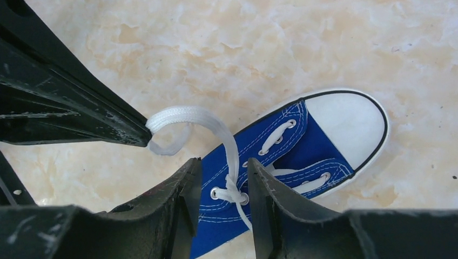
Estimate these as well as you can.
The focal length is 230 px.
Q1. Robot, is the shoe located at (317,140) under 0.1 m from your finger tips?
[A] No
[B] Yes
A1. [B] Yes

